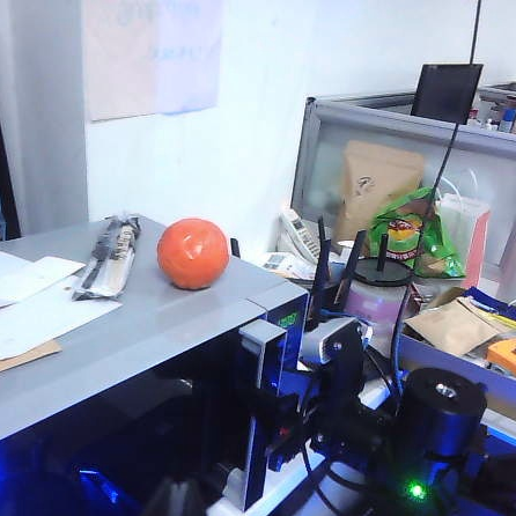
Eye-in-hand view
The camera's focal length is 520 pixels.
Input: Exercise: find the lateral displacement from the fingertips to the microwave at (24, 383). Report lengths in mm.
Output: About 148 mm left, I think.
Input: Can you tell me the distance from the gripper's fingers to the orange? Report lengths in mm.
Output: Close to 437 mm.
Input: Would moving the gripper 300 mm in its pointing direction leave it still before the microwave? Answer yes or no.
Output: no
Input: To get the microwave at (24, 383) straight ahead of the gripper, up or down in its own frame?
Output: Move the gripper down.
